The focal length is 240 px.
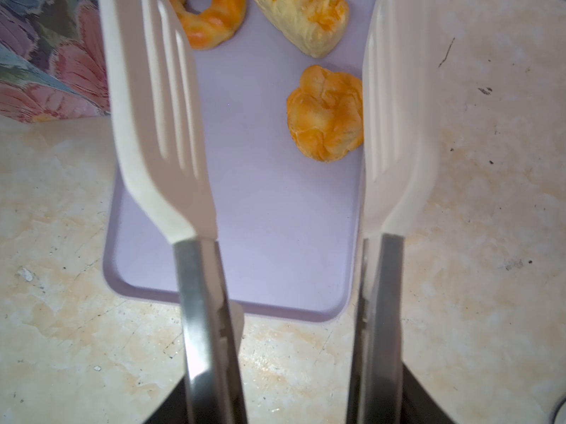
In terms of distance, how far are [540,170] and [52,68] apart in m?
0.50

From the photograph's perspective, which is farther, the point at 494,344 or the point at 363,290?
the point at 494,344

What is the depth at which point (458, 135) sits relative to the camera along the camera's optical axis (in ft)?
0.87

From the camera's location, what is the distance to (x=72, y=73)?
22.8 cm

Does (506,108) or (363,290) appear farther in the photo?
(506,108)

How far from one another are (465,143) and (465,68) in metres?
0.09

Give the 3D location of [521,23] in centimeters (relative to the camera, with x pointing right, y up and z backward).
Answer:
(28.7, 21.4, -26.8)

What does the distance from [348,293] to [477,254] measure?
0.15 metres

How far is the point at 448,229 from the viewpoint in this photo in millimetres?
259

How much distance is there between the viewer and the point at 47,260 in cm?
28.0

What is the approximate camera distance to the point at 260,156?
0.885 ft

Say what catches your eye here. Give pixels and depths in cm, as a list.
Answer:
- paper bag (22, 73): 21.6 cm
- round bun (326, 113): 21.9 cm
- lilac tray (272, 239): 26.5 cm

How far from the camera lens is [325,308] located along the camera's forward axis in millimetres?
259

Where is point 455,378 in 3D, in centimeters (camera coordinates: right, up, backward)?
(18.6, -16.8, -25.1)

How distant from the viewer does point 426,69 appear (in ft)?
0.19

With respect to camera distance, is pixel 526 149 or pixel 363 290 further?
pixel 526 149

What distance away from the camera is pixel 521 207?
0.26 metres

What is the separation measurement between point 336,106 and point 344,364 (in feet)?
0.83
